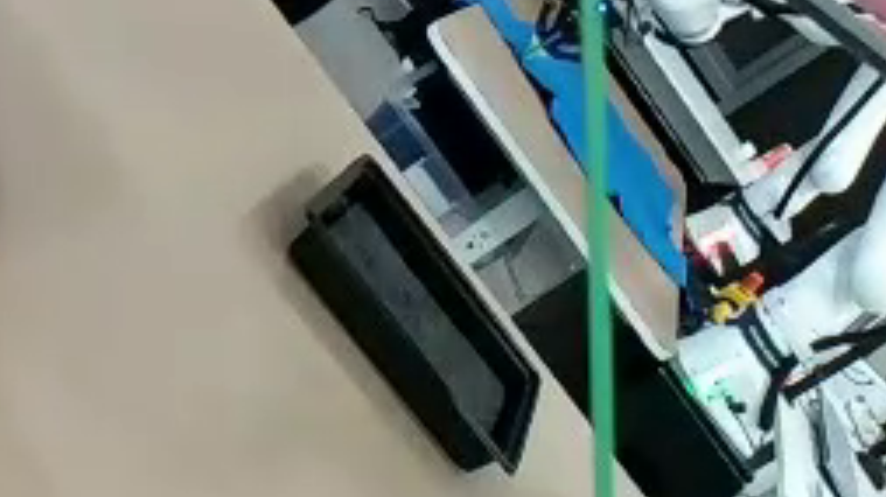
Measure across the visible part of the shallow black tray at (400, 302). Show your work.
Real span ≈ 18.6 cm
Opposite edges: (320, 193), (519, 446)
Span in pixels = √((519 − 320)² + (446 − 193)²) = 322 px
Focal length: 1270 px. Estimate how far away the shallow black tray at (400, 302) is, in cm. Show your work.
Distance from the camera = focal length × real span / span in pixels = 1270 × 18.6 / 322 = 73.4 cm
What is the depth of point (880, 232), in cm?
186.2
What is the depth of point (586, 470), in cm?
89.9
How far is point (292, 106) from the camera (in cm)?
78.9
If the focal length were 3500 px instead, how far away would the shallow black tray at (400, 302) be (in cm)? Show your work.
Distance from the camera = focal length × real span / span in pixels = 3500 × 18.6 / 322 = 202.2 cm
